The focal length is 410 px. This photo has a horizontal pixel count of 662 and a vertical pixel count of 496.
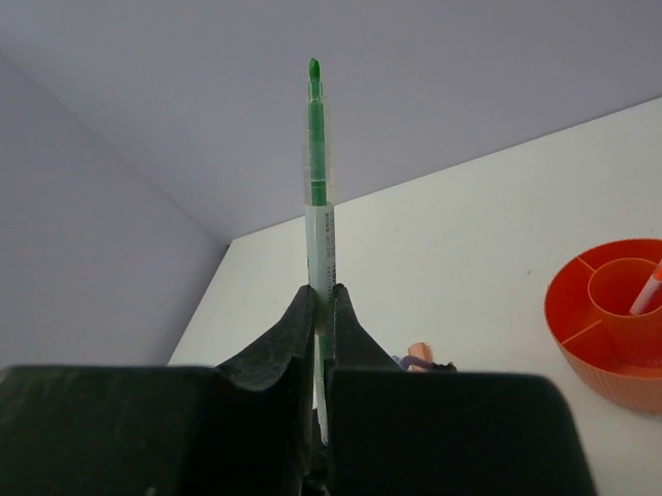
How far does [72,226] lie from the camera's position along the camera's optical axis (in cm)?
89.6

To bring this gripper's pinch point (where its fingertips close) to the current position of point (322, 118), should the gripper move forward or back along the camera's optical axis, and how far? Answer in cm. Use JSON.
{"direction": "back", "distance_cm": 2.3}

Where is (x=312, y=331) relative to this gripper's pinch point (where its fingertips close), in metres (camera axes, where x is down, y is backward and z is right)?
(0.002, 0.050, -0.001)

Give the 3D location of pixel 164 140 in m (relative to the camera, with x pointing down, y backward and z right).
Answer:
(-0.245, -0.939, -0.407)

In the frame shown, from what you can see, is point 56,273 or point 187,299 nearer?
point 56,273

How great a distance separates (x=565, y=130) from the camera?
690 millimetres

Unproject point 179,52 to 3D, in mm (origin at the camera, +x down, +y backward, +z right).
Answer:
(-362, -753, -301)

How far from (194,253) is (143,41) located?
562 millimetres

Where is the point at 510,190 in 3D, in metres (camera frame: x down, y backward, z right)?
(-0.091, -0.674, 0.284)

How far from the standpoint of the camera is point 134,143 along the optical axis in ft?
3.19

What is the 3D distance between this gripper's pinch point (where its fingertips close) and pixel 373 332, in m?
0.52

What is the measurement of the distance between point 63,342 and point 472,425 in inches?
39.67

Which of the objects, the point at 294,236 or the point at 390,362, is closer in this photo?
the point at 390,362

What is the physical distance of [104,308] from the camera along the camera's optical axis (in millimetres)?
911

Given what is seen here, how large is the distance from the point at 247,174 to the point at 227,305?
1.039 ft

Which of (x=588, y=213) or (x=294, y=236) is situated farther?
(x=294, y=236)

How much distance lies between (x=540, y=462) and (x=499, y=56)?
71.4 cm

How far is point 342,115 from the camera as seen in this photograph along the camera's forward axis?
778 mm

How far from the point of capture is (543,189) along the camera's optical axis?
634 millimetres

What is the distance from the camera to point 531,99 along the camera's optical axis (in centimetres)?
66.9

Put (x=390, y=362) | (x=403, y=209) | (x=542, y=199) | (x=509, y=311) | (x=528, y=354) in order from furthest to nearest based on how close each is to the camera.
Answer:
(x=403, y=209), (x=542, y=199), (x=509, y=311), (x=528, y=354), (x=390, y=362)

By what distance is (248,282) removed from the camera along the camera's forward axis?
97.7cm

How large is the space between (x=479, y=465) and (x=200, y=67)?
0.87m

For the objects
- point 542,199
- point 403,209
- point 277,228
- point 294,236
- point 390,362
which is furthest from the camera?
point 277,228

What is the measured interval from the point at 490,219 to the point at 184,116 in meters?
0.66

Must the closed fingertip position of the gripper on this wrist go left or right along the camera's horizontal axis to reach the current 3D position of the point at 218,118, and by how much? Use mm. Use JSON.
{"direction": "left", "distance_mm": 250}

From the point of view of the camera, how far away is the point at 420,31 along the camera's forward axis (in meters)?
0.63
